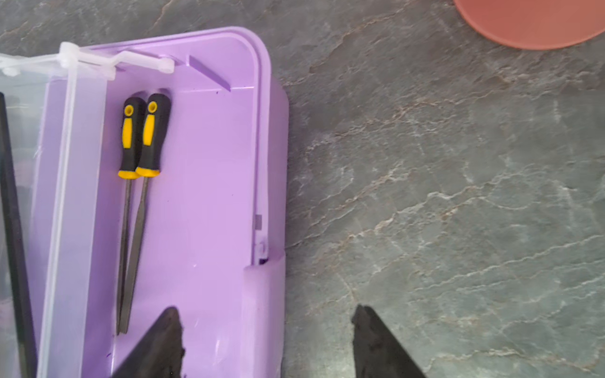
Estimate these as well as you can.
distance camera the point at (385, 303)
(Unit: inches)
8.4
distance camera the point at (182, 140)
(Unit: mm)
238
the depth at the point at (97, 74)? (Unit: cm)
17.6
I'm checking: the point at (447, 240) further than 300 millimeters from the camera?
no
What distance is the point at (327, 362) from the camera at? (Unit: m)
0.219
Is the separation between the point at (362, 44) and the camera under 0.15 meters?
no
